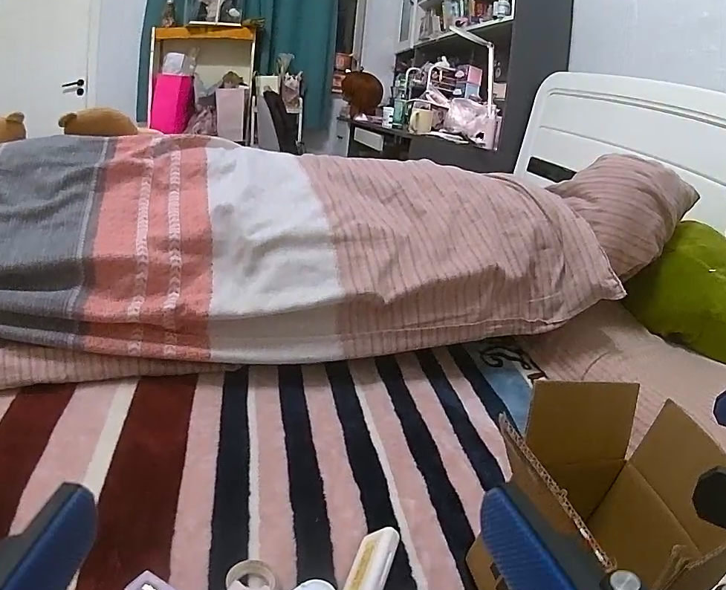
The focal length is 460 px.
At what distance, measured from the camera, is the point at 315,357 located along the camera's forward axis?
0.570m

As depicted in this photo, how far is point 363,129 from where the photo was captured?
84.64 inches

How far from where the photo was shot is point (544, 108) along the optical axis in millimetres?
1427

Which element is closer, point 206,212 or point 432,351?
point 206,212

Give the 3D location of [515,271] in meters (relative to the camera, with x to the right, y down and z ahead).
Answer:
(0.220, -0.037, 0.633)

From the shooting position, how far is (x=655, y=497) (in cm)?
30.8

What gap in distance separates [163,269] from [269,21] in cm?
258.9

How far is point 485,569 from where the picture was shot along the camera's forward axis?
0.318 meters

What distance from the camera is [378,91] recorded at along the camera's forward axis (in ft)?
7.655

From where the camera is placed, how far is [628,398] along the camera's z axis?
347mm

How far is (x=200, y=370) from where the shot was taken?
0.544 m

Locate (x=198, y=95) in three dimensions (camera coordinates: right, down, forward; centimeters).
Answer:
(-93.0, -123.2, 243.7)

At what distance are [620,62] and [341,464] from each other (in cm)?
148.1

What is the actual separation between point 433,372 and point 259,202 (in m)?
0.346

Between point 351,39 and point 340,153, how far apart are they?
33.32 inches

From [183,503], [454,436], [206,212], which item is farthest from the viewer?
[206,212]

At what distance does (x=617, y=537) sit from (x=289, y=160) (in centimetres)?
68.9

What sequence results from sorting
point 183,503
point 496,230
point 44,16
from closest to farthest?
point 183,503 < point 496,230 < point 44,16

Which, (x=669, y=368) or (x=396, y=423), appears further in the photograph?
(x=669, y=368)

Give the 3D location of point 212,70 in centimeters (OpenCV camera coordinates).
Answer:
(-87.4, -143.9, 251.3)

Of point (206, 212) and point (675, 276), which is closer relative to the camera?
point (206, 212)

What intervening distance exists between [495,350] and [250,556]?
537mm

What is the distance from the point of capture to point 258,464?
0.425 meters
